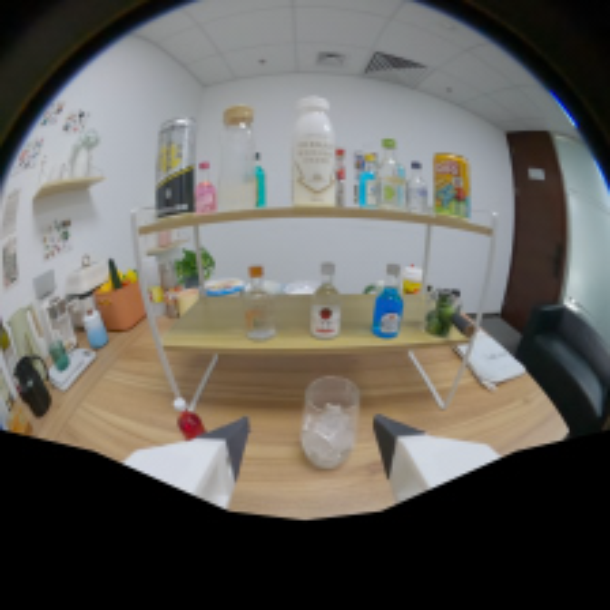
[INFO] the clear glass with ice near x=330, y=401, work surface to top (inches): 5.3
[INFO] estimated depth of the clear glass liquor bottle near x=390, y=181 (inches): 9.2
